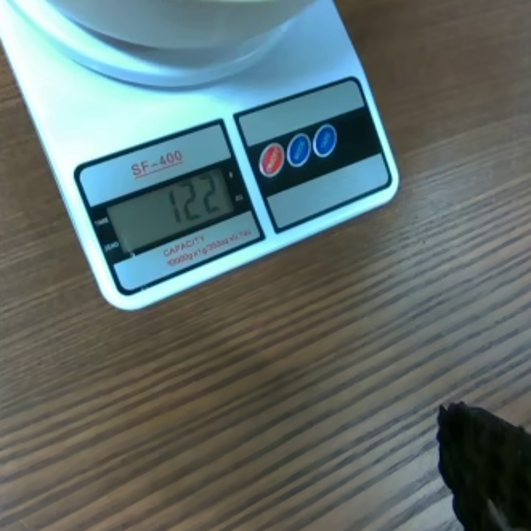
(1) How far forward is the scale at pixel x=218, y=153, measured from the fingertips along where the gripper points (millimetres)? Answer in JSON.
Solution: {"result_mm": 147}
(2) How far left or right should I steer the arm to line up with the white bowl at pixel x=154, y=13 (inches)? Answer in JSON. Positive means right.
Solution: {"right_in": -0.6}
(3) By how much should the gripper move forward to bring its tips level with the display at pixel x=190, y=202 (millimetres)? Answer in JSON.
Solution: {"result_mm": 134}
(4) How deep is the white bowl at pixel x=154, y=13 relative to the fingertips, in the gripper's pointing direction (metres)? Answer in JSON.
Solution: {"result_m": 0.095}
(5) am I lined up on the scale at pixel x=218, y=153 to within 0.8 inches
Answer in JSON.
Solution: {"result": true}
